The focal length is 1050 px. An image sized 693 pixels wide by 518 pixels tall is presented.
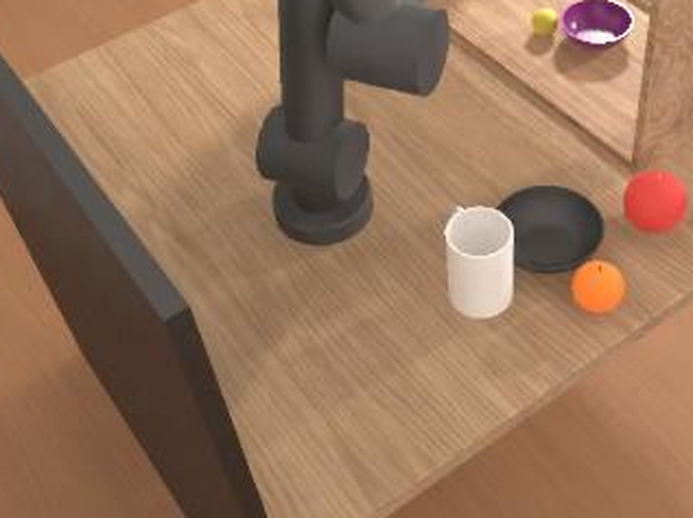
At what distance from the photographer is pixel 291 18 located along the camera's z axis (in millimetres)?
1164

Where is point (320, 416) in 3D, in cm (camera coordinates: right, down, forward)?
(-2.9, 17.4, 118.1)

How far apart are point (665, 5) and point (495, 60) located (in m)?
0.388

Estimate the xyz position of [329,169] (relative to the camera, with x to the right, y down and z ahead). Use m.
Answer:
(-0.020, -0.105, 1.241)

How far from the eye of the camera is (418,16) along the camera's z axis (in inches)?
43.59

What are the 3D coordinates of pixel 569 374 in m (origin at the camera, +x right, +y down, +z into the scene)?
(0.251, 0.131, 1.177)

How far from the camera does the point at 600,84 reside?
4.788 feet

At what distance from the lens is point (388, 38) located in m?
1.107

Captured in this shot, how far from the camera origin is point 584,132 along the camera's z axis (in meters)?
1.413

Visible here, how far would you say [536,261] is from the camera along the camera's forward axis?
1.280m

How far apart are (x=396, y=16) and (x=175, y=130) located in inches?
19.77

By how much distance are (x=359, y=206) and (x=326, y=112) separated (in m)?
0.150

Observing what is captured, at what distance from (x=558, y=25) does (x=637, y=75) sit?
0.159 m

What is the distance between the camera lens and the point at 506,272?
1193mm

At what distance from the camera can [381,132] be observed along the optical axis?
4.800 feet

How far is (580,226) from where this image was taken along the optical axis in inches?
51.05
